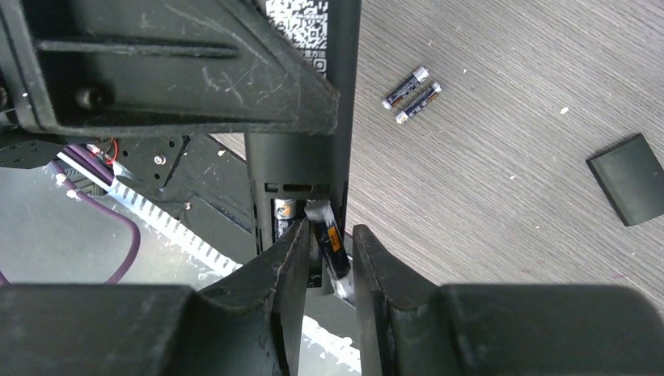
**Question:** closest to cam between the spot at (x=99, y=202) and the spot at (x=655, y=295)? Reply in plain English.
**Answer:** Should be the spot at (x=655, y=295).

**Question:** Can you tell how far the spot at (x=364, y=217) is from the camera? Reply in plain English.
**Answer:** Close to 32.6 centimetres.

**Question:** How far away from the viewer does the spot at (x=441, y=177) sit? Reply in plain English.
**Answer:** I'd estimate 29.8 centimetres.

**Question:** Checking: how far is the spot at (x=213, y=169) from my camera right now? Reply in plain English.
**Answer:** 34.5 centimetres, roughly.

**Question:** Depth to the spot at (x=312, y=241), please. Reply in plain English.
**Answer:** Somewhere near 14.9 centimetres.

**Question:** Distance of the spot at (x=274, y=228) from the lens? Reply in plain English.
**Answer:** Approximately 14.4 centimetres.

